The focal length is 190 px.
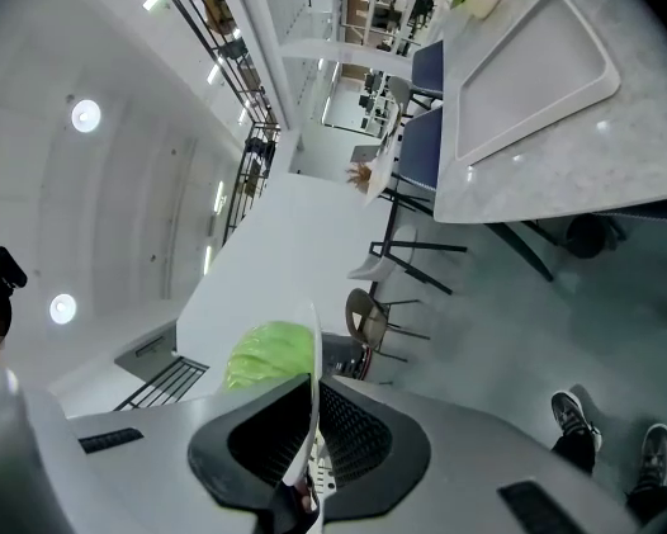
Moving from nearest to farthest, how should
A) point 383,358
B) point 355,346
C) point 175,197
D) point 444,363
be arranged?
point 444,363
point 383,358
point 355,346
point 175,197

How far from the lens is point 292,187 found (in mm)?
3057

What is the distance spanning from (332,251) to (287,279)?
0.859 meters

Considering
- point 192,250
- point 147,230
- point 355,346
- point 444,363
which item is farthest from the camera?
point 192,250

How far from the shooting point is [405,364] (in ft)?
5.695

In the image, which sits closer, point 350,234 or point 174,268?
point 350,234

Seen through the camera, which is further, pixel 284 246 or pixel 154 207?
pixel 154 207

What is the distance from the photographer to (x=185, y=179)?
15.170ft

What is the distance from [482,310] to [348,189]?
2.632 metres

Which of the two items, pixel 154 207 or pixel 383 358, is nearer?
pixel 383 358

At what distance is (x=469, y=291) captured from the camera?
1.215m

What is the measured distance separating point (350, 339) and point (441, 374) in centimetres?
172.1

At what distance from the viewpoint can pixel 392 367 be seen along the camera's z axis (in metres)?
1.952

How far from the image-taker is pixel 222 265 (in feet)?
9.827

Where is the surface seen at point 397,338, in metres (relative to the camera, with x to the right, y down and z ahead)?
(0.744, 0.802, 2.062)

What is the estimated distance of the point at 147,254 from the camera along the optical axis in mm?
3759

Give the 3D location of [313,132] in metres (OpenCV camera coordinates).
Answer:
(-0.523, -4.098, 5.195)

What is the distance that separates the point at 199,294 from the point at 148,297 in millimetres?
2879

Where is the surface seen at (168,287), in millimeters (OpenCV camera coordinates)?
(-5093, 549, 4650)

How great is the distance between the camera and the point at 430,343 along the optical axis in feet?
4.862

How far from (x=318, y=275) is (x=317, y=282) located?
10.3cm

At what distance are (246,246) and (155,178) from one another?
379.9cm

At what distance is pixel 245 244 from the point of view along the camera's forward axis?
3004 mm
